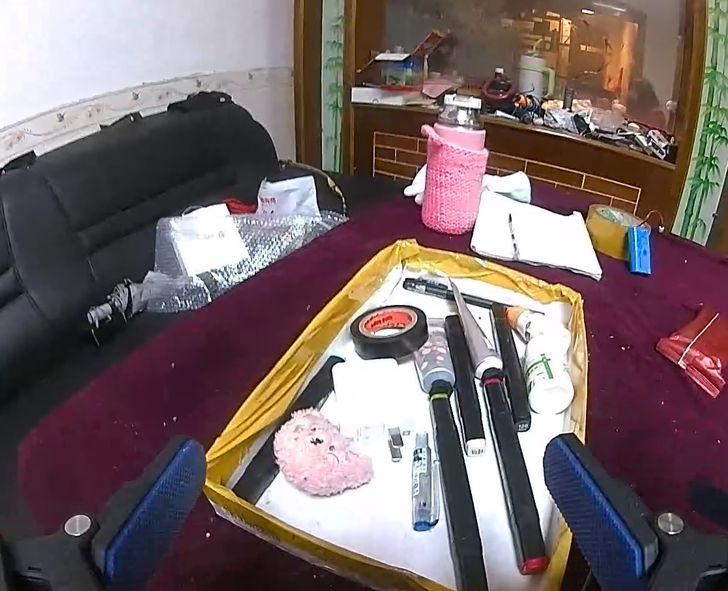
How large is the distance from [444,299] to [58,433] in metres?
0.36

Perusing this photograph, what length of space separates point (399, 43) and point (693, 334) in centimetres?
155.0

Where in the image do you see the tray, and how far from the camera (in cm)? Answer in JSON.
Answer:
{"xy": [237, 447], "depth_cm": 20.3}

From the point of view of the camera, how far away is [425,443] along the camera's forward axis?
234mm

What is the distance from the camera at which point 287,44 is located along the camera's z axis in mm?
1656

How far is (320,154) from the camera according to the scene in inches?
69.22

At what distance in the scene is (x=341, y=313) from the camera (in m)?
0.31

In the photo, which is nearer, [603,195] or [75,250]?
[75,250]

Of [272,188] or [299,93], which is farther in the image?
[299,93]

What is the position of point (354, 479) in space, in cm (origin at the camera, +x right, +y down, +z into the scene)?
(-0.6, 10.2, 20.7)

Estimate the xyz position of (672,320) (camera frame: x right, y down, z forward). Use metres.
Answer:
(0.363, 0.024, 0.370)

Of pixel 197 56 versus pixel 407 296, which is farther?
pixel 197 56

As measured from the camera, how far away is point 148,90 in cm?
114.5

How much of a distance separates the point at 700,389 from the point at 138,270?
1176 mm

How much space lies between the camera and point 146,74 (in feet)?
3.67

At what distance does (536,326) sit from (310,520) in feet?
0.75

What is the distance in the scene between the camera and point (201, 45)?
1277 millimetres

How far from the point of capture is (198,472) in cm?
9.4
